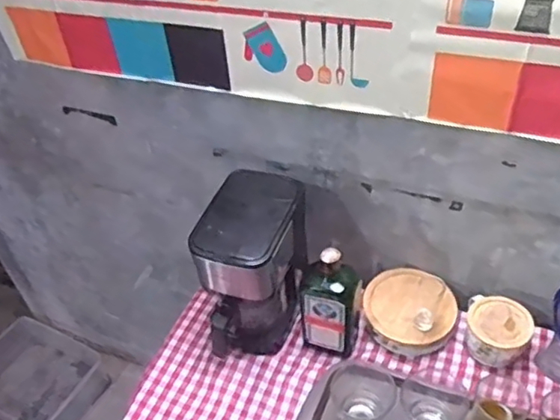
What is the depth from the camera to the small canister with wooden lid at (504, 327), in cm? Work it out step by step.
Edge pixels: (499, 296), (499, 368)
Real size across the line of sight ≈ 11.8 cm
Size in the image = 368 - 296 = 72 px
Focal length ≈ 590 px
Depth = focal length * real size / size in the image = 590 * 11.8 / 72 = 96.7 cm
